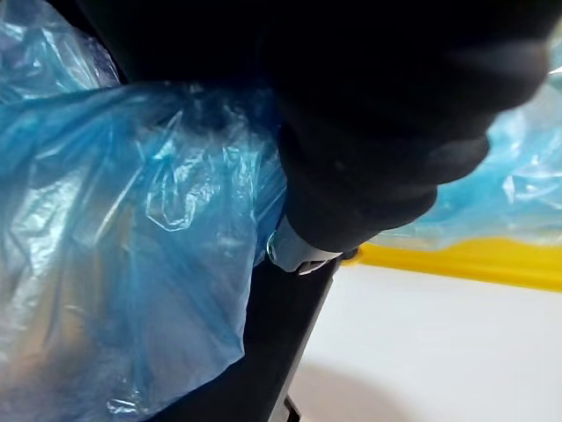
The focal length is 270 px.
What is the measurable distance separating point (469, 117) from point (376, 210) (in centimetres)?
3.7

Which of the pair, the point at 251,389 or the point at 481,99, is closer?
the point at 481,99

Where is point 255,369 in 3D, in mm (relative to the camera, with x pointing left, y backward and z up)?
(11, -113, -69)

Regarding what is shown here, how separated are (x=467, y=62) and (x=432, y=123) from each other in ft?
0.085

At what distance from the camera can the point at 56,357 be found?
0.104m

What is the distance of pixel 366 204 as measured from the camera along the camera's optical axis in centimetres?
9.0

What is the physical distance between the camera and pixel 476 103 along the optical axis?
0.208 feet

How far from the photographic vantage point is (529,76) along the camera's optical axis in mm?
76

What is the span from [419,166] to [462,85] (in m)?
0.021

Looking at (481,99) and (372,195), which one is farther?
(372,195)

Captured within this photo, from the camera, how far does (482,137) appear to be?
2.95 inches

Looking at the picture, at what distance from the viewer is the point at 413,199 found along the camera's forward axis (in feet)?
0.294

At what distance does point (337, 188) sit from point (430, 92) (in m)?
0.037

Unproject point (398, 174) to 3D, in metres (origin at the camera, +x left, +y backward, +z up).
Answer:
(-0.034, -0.078, 0.011)

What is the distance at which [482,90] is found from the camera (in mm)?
66

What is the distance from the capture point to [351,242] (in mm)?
96

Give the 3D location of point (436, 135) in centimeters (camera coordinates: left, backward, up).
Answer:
(-4.0, -6.9, 2.0)

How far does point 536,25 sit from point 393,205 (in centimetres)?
5.9

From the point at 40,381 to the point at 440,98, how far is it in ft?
0.539

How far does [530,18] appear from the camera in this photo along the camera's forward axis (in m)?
0.066
